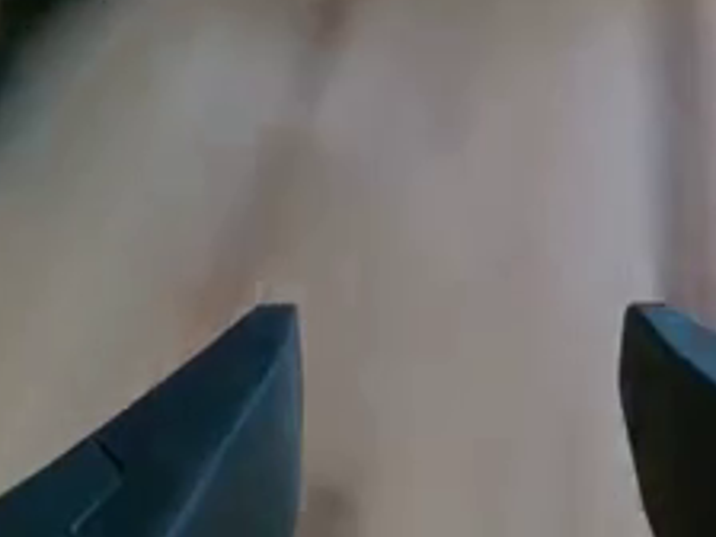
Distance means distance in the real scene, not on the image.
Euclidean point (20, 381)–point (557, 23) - 18 centimeters
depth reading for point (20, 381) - 21 centimeters
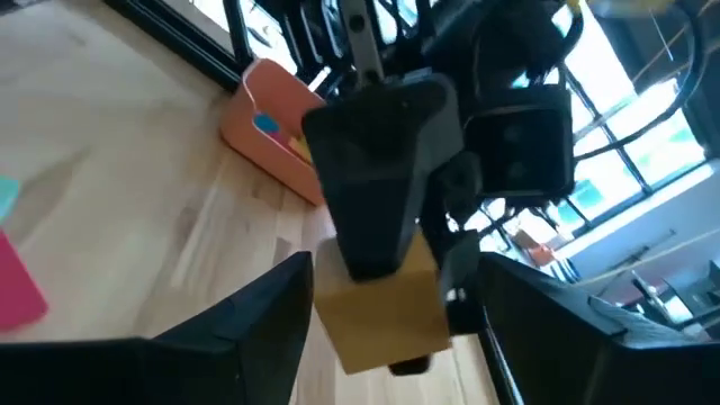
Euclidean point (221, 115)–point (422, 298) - 46 centimeters
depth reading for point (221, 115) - 48 centimeters
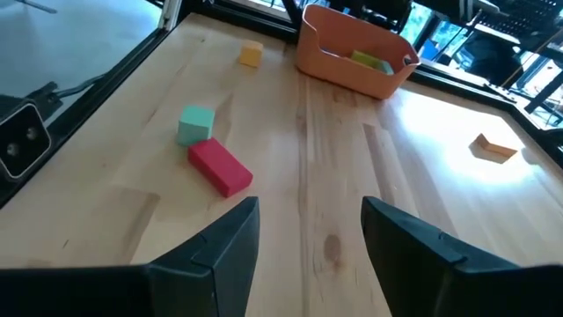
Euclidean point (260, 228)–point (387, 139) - 25 centimeters
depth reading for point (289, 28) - 57 centimeters
